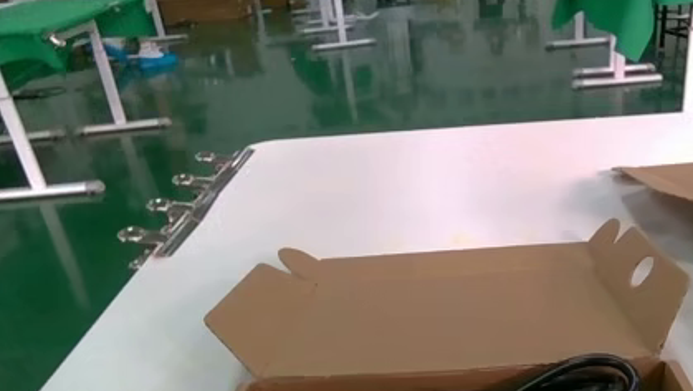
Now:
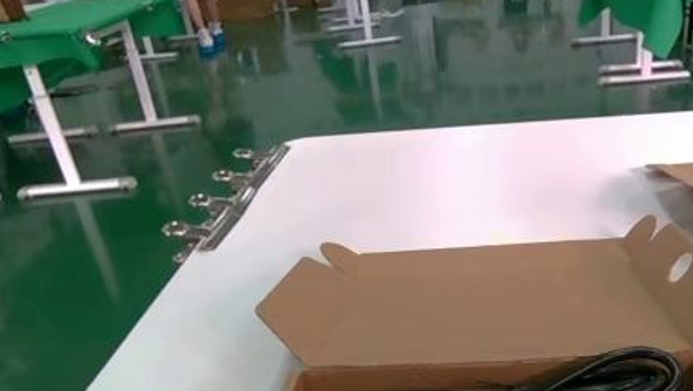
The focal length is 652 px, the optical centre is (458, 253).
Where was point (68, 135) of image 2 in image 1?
[33, 138]
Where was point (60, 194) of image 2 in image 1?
[24, 198]
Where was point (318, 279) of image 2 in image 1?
[274, 286]
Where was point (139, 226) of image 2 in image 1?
[107, 230]
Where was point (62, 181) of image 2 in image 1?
[26, 185]
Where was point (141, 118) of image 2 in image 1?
[110, 121]
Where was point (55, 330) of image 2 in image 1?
[18, 338]
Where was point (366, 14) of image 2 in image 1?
[340, 16]
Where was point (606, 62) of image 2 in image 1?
[579, 65]
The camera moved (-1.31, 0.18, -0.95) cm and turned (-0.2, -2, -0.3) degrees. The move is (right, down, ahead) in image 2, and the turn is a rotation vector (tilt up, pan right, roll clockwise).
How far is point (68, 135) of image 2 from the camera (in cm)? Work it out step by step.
Same point in image 1: (33, 138)
Lens distortion: small
With the camera's turn undone = (33, 138) rotated by (0.2, 2, 0.3) degrees = (65, 136)
Shift in x = 65 − 68 = -3 px, too small to triangulate
Depth ≈ 370.0 cm
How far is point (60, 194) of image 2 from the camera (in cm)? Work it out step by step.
Same point in image 1: (24, 198)
Lens distortion: small
With the camera's turn undone = (24, 198) rotated by (0.2, 2, 0.3) degrees = (56, 195)
Shift in x = 56 − 60 = -4 px, too small to triangulate
Depth ≈ 296.8 cm
